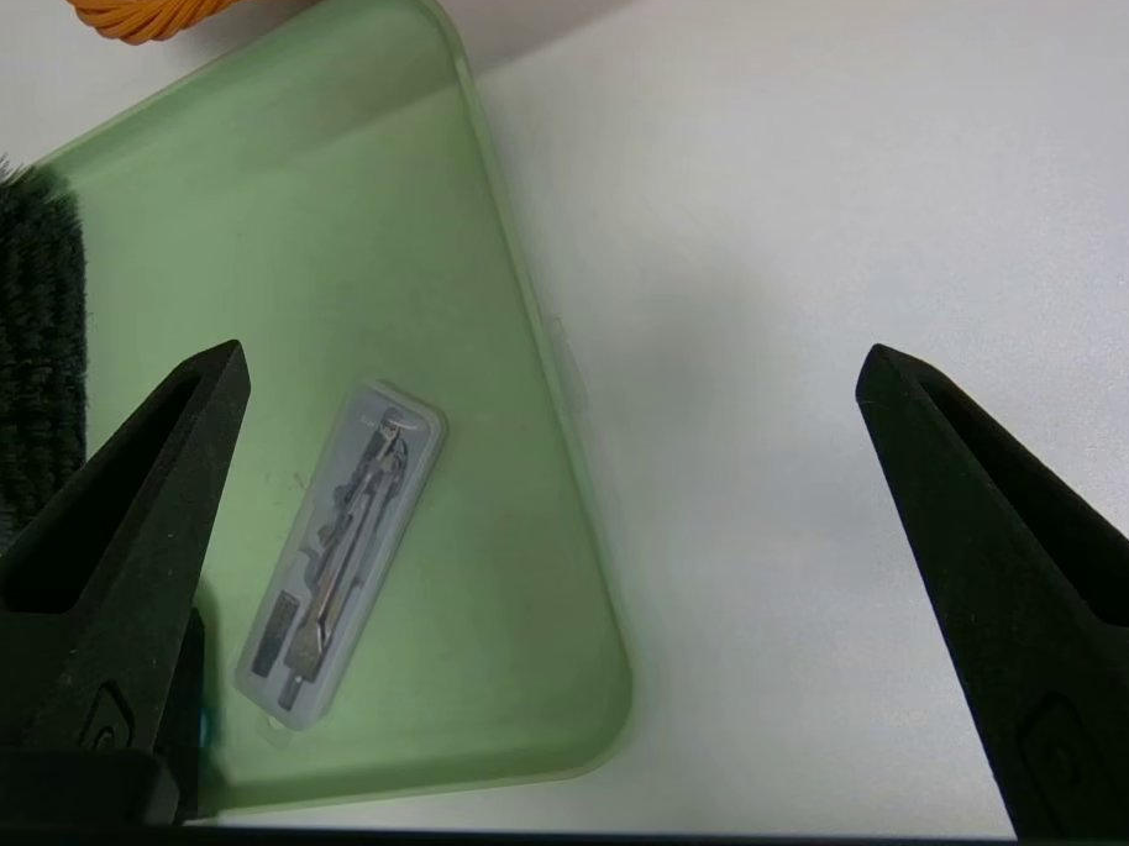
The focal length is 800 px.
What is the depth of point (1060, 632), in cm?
6.9
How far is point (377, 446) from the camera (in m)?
0.269
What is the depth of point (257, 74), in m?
0.294
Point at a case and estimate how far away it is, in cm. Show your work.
Position in the image: (337, 551)
Edge pixels: (268, 715), (405, 395)
Size in pixels = √((405 − 268)² + (715 − 395)²) = 348 px
True size ≈ 12.6 cm
Distance = focal length × true size / size in pixels = 800 × 12.6 / 348 = 29.0 cm
